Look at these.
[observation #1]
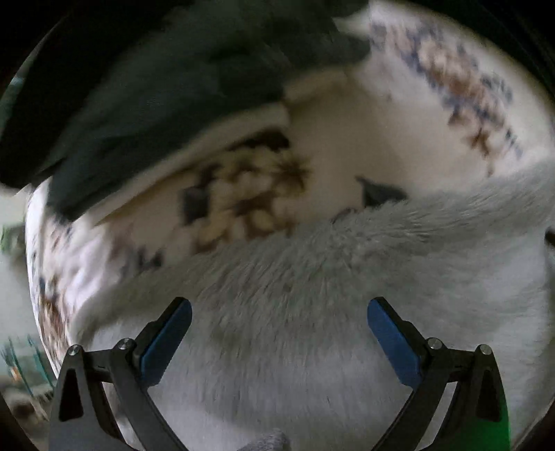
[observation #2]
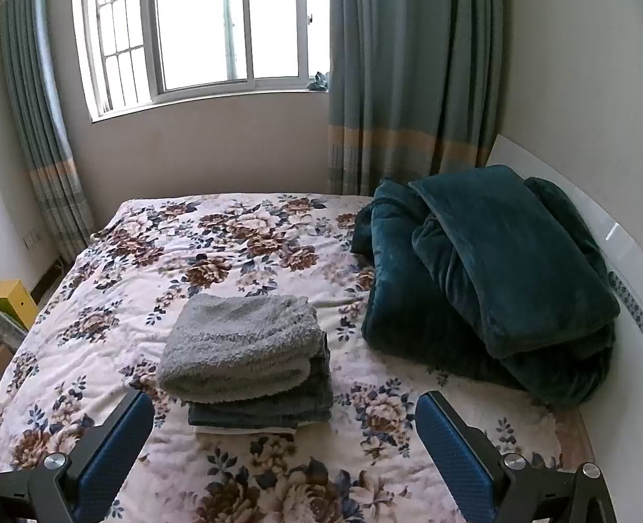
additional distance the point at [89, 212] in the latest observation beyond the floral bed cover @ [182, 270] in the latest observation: 64.5 cm
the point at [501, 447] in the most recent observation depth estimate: 60.5 cm
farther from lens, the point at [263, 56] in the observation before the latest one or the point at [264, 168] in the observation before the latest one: The point at [264, 168] in the observation before the latest one
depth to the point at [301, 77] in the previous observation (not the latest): 15.3 cm
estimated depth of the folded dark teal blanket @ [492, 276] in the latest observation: 69.0 cm
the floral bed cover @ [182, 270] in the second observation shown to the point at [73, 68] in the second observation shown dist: 156.4 cm
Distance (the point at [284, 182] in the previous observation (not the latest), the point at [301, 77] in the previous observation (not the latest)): 10.2 cm
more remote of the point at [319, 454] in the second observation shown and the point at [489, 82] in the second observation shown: The point at [489, 82] in the second observation shown
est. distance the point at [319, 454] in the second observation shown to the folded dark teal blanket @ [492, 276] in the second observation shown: 57.1 cm
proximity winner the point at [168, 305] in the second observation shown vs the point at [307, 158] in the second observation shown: The point at [168, 305] in the second observation shown
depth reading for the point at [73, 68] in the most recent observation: 120.0 cm
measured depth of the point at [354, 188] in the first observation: 16.1 cm
